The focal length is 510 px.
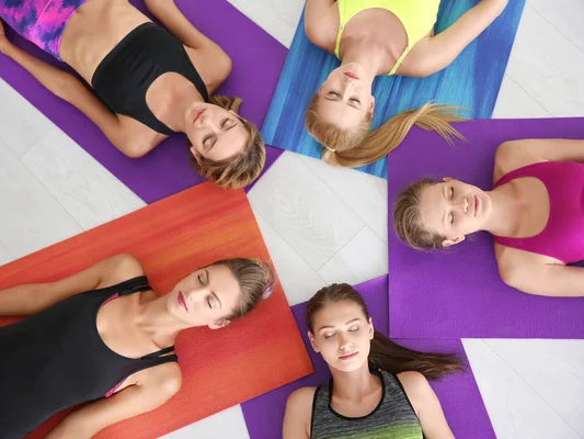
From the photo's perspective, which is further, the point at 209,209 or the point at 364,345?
the point at 209,209

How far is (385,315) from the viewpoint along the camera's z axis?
2.41m

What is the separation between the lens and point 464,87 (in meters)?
2.49

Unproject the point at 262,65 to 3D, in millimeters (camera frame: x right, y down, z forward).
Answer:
(-149, -778, 2588)

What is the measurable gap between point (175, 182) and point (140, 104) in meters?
0.40

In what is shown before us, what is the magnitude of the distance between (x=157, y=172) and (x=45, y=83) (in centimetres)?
69

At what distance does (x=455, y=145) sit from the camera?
2471mm

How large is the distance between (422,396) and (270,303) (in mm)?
790

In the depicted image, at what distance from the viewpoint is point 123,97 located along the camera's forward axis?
2.36 metres

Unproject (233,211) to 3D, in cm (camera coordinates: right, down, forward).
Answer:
(-28, -4, 249)

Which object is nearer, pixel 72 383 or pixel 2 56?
pixel 72 383

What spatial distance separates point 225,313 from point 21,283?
1.11 metres

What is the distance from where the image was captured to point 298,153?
252cm

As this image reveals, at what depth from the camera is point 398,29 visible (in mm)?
2342

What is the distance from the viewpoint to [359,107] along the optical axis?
2.10m

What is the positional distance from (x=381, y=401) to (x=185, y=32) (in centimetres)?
192

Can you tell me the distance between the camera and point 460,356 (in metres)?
2.35

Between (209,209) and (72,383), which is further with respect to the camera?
(209,209)

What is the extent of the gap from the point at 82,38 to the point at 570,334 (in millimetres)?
2616

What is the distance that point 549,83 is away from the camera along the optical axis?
97.9 inches

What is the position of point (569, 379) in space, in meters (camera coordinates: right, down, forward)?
(1.27, 0.73, 2.31)
